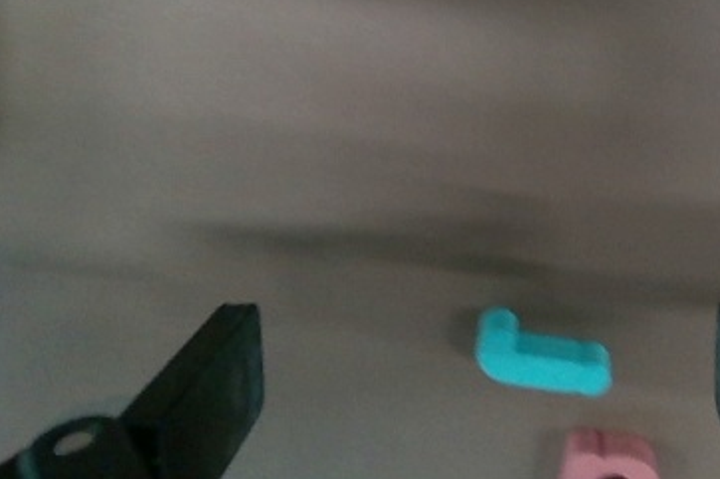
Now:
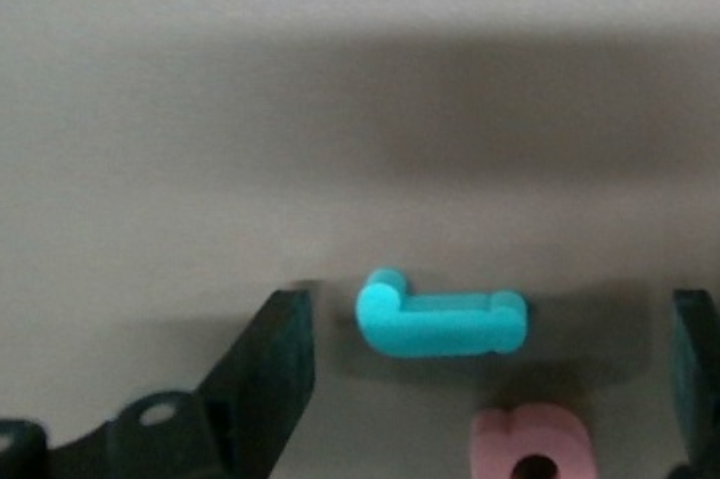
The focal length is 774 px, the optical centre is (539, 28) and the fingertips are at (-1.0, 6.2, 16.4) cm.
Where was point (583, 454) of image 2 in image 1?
[654, 477]
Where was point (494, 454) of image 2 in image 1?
[582, 470]
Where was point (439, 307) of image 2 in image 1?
[543, 348]
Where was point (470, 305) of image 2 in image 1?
[567, 350]
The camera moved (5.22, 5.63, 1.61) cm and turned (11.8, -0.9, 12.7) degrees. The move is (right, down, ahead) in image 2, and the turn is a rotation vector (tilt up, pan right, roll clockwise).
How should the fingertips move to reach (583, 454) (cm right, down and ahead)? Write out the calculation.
Match in image 1: (654, 477)
Lens distortion: small
With the camera's turn undone = (654, 477) rotated by (-11.8, 0.9, -12.7) degrees = (816, 677)
Disparity in x = 816 - 583 = 233 px
Pixels from centre = 816 - 539 = 277 px
Depth = (focal length * move right - pixels from centre * move ahead) / disparity = (774 * 5.22 - 277 * 1.61) / 233 = (4040.28 - 445.97) / 233 = 3594.31 / 233 = 15.4 cm
Right of the camera = (x - centre x) * depth / focal length = (583 - 539) * 15.4 / 774 = 0.9 cm
Down from the camera = (y - centre y) * depth / focal length = (454 - 28) * 15.4 / 774 = 8.5 cm
Offset = (right, down, depth) - fingertips = (0.9, 8.5, 15.4) - (-1.0, 6.2, 16.4) = (1.9, 2.3, -1.0) cm
If I closed now, would that point be between the fingertips? no
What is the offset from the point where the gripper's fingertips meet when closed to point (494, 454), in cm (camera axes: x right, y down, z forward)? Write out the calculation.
Match in image 1: (582, 470)
Lens distortion: small
With the camera's turn undone = (582, 470) rotated by (-11.8, 0.9, -12.7) degrees = (733, 687)
Disparity in x = 733 - 494 = 239 px
Pixels from centre = 733 - 539 = 194 px
Depth = (focal length * move right - pixels from centre * move ahead) / disparity = (774 * 5.22 - 194 * 1.61) / 239 = (4040.28 - 312.34) / 239 = 3727.94 / 239 = 15.6 cm
Right of the camera = (x - centre x) * depth / focal length = (494 - 539) * 15.6 / 774 = -0.9 cm
Down from the camera = (y - centre y) * depth / focal length = (454 - 28) * 15.6 / 774 = 8.6 cm
Offset = (right, down, depth) - fingertips = (-0.9, 8.6, 15.6) - (-1.0, 6.2, 16.4) = (0.1, 2.4, -0.8) cm
If I closed now, would that point be between the fingertips? no
